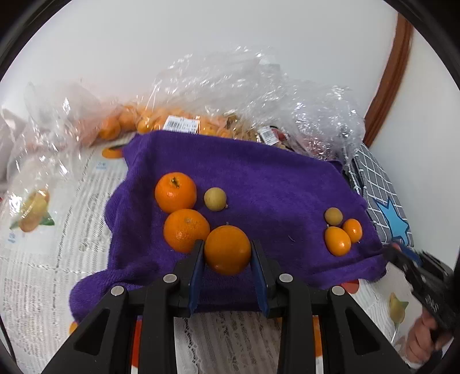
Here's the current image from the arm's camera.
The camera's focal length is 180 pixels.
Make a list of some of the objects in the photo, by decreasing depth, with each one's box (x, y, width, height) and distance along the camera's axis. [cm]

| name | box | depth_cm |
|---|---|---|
| gray patterned fabric | [345, 144, 69, 103] | 32.1 |
| clear plastic bag | [136, 47, 229, 116] | 29.8 |
| purple towel | [70, 131, 316, 190] | 23.5 |
| small brown round fruit | [324, 207, 19, 19] | 21.4 |
| small brown round fruit | [204, 187, 23, 25] | 18.0 |

